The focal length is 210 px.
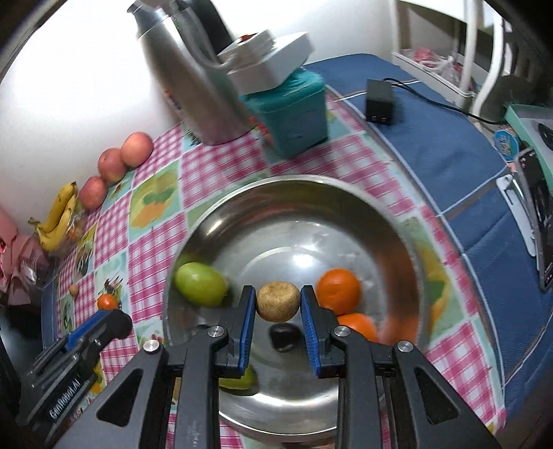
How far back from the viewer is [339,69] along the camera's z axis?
0.306 meters

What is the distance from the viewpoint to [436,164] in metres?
0.186

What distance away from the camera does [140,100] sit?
0.973 feet

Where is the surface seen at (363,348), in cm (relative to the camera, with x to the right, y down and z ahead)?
(3.2, 4.1, 6.6)

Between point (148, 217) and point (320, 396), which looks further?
point (148, 217)

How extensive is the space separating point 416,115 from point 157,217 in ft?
1.344

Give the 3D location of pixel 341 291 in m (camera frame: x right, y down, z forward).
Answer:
(0.048, 0.039, 0.145)

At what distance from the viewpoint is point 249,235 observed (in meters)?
0.218

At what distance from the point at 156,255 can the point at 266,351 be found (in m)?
0.187

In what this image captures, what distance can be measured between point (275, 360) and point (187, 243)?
0.141m

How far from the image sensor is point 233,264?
213mm

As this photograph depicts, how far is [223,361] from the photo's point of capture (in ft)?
0.219

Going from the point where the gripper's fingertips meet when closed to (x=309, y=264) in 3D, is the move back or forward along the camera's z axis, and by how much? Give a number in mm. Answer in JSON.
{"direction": "forward", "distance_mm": 63}

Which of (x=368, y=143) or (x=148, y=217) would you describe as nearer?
(x=368, y=143)

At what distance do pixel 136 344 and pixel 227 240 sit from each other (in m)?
0.197

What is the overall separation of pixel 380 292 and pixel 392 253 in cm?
3.5

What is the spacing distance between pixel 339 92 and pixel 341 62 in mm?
146

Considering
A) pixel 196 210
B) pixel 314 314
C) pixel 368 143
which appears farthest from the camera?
pixel 196 210

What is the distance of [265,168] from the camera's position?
250mm

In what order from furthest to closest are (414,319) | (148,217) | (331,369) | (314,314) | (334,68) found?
(334,68) > (148,217) > (414,319) > (314,314) > (331,369)

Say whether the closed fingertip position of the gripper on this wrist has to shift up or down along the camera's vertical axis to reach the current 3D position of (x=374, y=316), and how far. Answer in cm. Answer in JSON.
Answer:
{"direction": "down", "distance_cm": 3.0}

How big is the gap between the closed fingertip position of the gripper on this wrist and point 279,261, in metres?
0.074

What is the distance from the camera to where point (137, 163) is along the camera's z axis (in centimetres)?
34.7

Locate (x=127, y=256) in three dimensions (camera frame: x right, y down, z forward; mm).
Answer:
(-231, 30, 270)

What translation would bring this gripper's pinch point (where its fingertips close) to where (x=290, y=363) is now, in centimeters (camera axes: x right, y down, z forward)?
(1.2, 7.5, 3.4)

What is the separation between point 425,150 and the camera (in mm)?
196

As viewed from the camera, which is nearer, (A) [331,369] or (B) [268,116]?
(A) [331,369]
